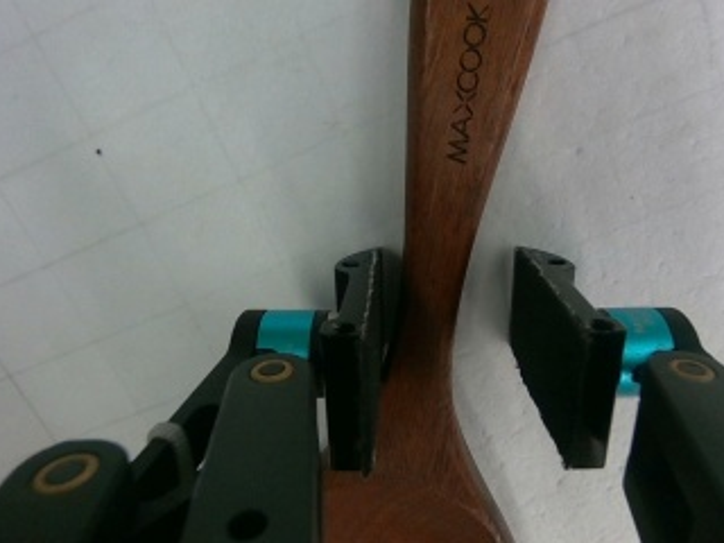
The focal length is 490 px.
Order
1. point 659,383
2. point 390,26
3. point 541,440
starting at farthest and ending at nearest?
1. point 541,440
2. point 390,26
3. point 659,383

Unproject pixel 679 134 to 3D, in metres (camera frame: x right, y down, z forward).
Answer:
(0.061, -0.026, 0.089)

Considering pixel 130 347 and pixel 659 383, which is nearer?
pixel 659 383

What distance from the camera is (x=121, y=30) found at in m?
0.09

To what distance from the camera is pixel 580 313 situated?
67mm

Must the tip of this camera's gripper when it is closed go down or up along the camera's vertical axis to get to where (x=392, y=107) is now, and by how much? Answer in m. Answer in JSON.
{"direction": "up", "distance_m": 0.038}

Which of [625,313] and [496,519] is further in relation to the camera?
[496,519]

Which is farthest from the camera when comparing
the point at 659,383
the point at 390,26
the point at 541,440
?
the point at 541,440

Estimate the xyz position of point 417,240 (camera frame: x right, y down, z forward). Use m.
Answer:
(0.010, -0.005, 0.085)

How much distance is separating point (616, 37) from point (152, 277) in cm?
10.3

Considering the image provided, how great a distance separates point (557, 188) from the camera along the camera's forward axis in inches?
3.72

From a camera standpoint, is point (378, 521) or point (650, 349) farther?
point (378, 521)

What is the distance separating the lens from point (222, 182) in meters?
0.10

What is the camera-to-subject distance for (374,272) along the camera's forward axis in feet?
0.27

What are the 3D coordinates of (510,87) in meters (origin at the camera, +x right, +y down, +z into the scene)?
(0.023, -0.029, 0.075)

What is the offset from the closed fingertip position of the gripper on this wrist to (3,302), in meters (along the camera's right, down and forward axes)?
(-0.095, 0.000, 0.001)

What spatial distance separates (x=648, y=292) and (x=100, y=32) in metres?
0.12

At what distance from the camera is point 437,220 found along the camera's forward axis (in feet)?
0.27

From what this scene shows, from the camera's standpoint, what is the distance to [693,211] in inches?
3.66

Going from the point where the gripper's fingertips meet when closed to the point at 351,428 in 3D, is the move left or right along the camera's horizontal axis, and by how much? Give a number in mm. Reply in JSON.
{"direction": "left", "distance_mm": 18}

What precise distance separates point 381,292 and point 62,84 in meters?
0.07

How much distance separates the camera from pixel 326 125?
0.10 m

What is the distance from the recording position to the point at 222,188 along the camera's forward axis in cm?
10.1

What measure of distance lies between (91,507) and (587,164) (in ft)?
0.30

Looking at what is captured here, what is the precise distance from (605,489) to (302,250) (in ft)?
0.30

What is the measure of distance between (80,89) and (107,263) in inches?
1.37

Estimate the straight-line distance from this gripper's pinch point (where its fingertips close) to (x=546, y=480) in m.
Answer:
0.05
